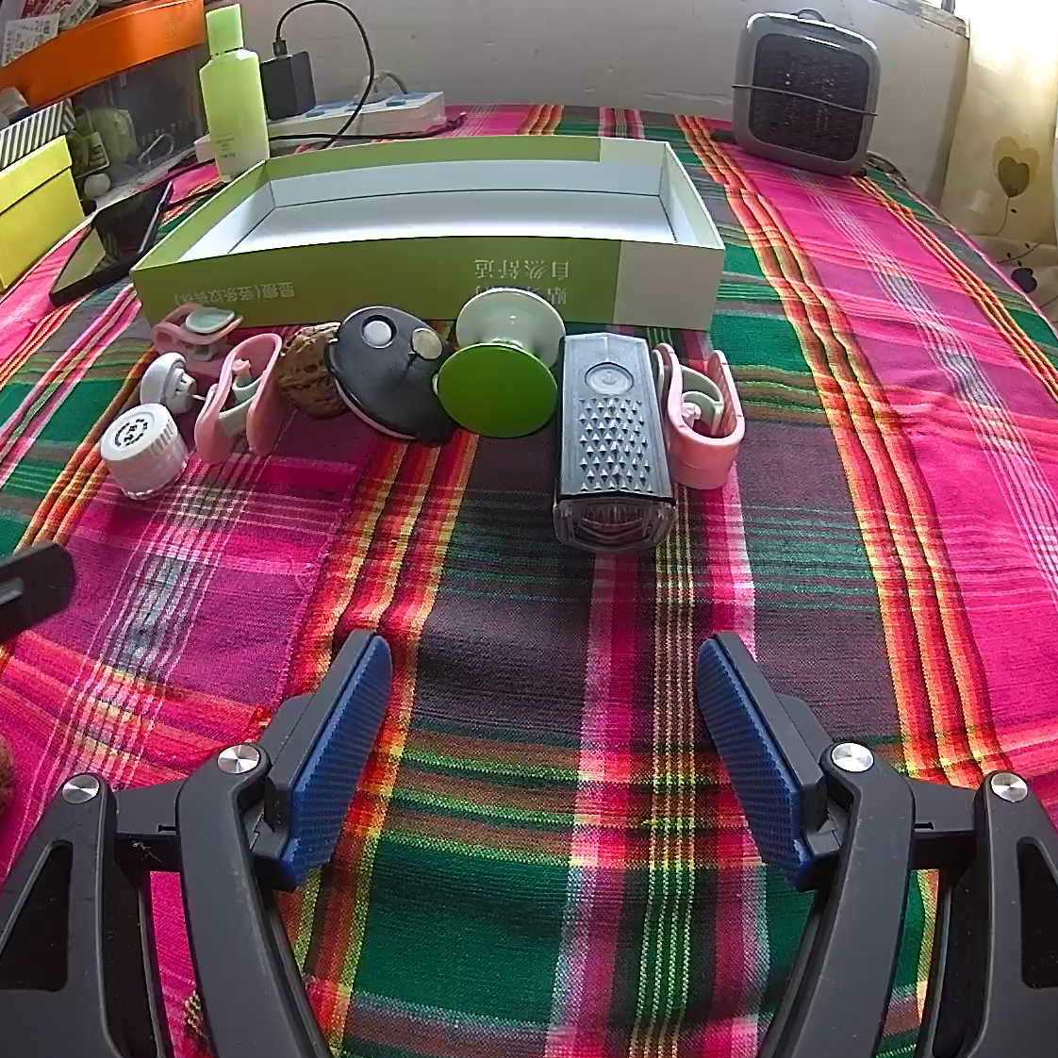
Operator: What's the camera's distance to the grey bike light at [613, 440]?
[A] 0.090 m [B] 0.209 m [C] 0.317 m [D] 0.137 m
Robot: [D] 0.137 m
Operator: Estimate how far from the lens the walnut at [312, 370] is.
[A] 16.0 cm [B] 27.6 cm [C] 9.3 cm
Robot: [A] 16.0 cm
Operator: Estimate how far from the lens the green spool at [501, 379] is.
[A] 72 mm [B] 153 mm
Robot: [B] 153 mm
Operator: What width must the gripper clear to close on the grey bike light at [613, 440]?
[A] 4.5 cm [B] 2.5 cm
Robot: [B] 2.5 cm
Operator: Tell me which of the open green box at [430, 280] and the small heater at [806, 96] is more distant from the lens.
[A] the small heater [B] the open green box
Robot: [A] the small heater
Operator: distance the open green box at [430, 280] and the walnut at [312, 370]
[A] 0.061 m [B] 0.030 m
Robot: [A] 0.061 m
